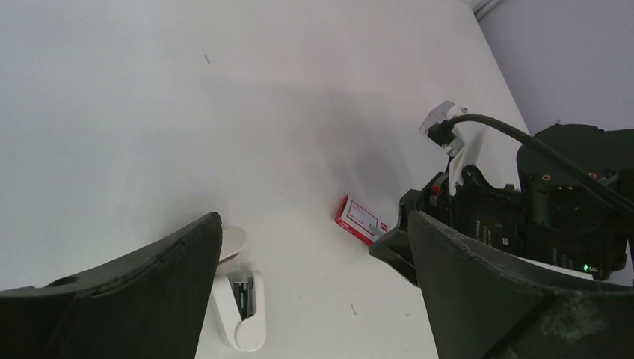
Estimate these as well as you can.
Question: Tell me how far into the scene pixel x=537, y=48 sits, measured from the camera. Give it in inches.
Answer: 29.3in

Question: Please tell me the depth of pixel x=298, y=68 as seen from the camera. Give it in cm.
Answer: 43.5cm

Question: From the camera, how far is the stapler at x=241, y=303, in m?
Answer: 0.272m

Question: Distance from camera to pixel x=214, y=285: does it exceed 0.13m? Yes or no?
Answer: yes

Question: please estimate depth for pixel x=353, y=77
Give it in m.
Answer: 0.484m

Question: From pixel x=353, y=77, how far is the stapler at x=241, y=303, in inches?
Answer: 14.0in

